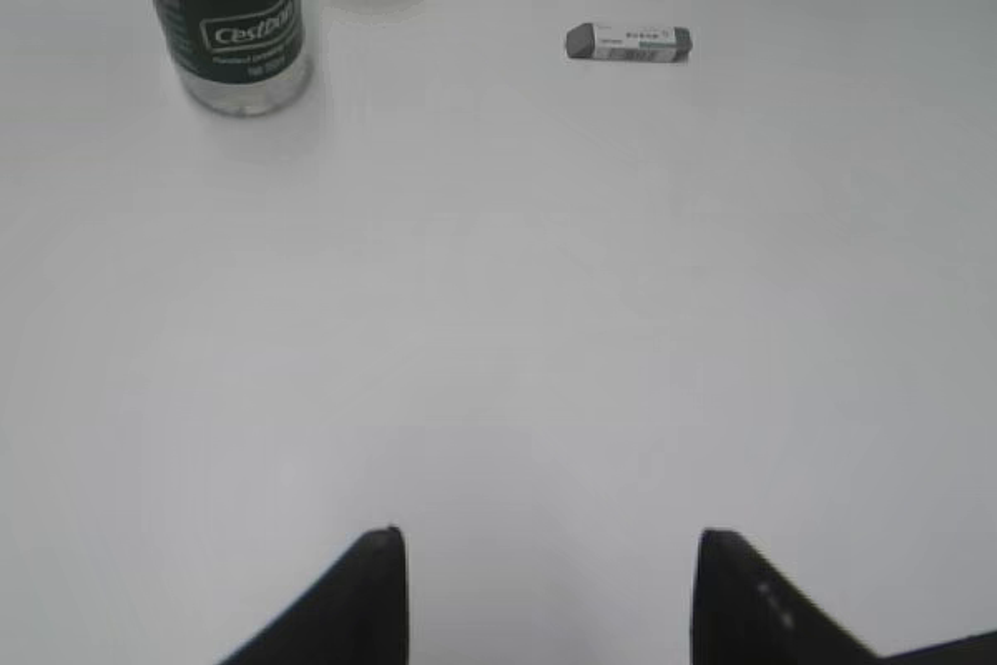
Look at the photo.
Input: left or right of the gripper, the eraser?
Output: Right
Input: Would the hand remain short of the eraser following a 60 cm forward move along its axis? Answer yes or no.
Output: No
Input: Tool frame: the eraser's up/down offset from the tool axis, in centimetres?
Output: 7.8 cm up
